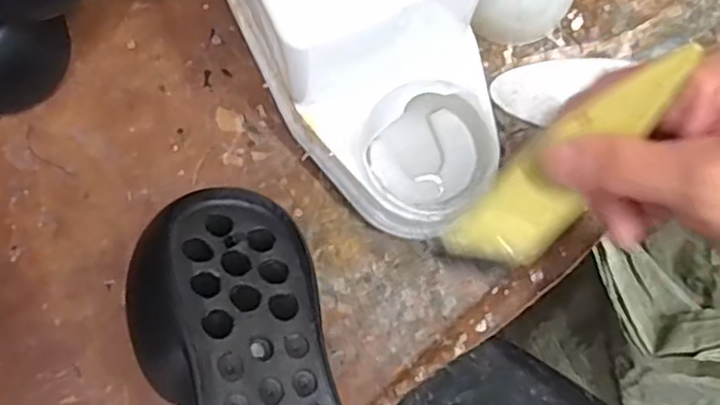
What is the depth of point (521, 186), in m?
0.275
